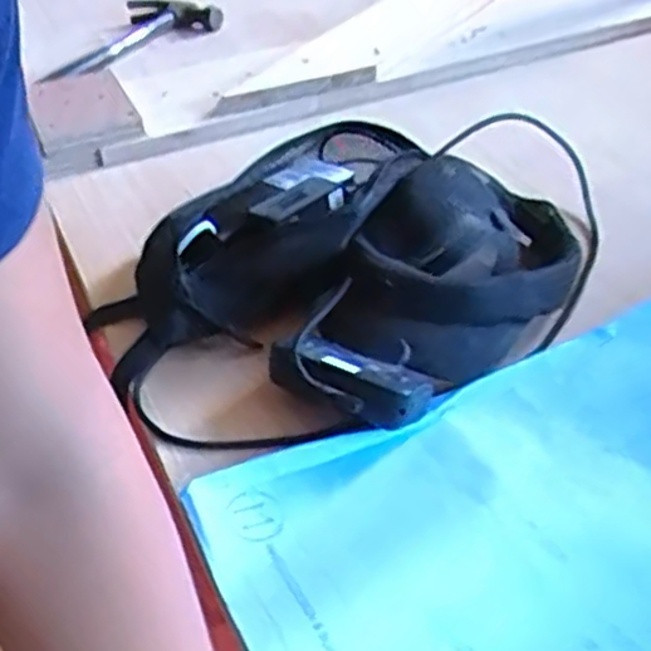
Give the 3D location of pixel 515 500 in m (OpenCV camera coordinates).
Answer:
(0.108, 0.101, 0.499)

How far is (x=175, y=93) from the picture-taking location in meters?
0.981

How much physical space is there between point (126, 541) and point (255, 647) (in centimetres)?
10.2

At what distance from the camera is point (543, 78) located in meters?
0.975

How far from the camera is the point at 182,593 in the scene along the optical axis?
39.0 centimetres

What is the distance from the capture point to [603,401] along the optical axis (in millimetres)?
563

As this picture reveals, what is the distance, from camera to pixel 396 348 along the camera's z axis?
1.872 feet

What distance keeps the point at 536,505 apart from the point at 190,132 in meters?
0.565

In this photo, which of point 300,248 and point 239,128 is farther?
point 239,128

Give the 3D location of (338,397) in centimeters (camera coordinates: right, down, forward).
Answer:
(0.8, 4.5, 53.2)

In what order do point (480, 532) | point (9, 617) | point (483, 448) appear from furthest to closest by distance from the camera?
1. point (483, 448)
2. point (480, 532)
3. point (9, 617)

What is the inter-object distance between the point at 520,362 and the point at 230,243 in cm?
21.9

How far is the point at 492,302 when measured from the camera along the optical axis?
0.590m

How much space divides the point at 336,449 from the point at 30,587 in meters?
0.221

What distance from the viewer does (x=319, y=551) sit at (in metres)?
0.479

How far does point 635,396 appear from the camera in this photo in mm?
560

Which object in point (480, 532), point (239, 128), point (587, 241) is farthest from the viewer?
point (239, 128)

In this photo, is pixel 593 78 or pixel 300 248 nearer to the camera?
pixel 300 248

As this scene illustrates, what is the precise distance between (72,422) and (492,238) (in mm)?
376

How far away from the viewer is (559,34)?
3.328 feet

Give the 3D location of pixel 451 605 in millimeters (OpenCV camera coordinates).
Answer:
(66, 147, 451)

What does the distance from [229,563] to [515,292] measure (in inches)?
10.71
